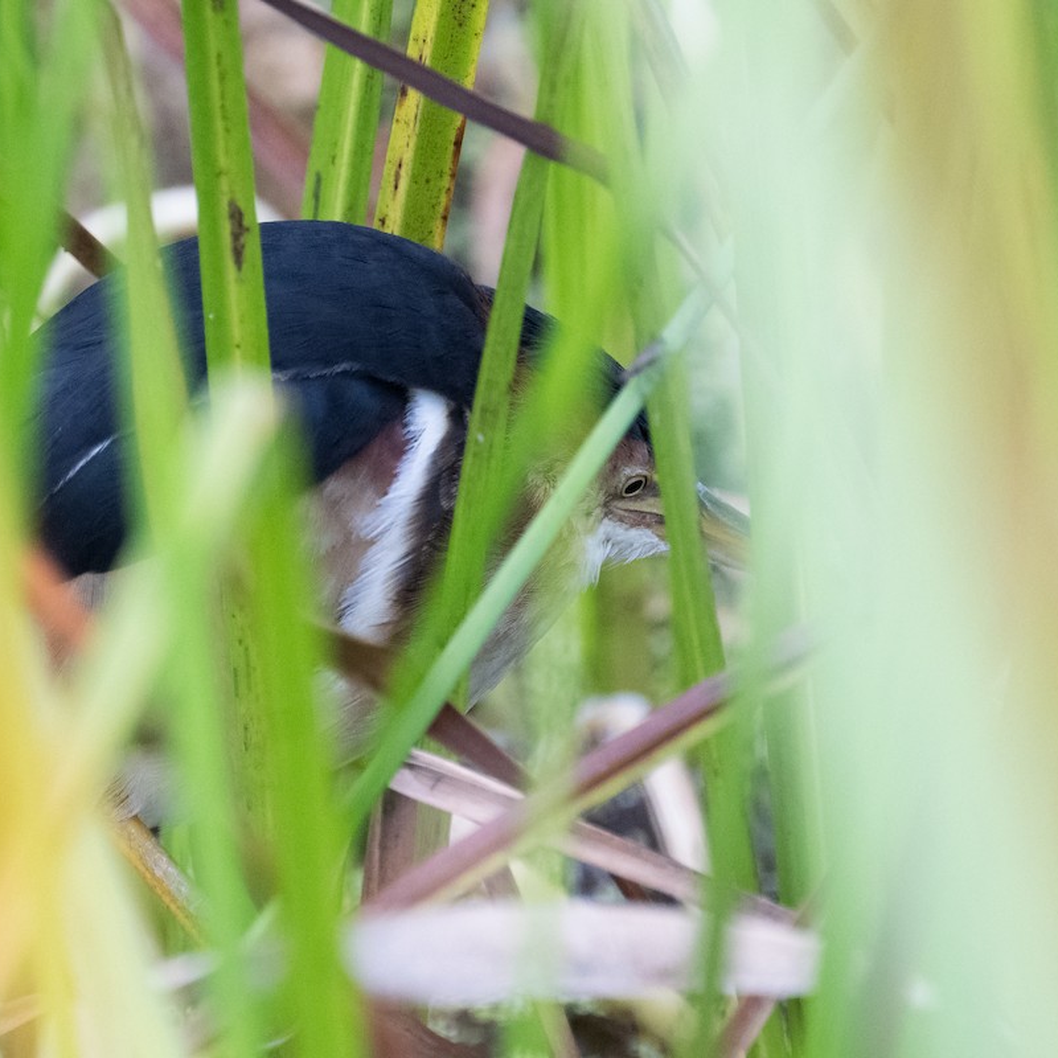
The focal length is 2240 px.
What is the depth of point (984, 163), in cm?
38.6
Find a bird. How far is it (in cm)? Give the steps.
Position in the image: (352, 423)
Opposite edges: (46, 360), (726, 513)
Size in the image = √((726 − 46)² + (513 − 360)²) = 697 px
Physical size ≈ 22.3 cm
Depth = focal length × physical size / size in the image = 2240 × 22.3 / 697 = 71.7 cm
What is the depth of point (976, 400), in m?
0.389
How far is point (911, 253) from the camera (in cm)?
39.2
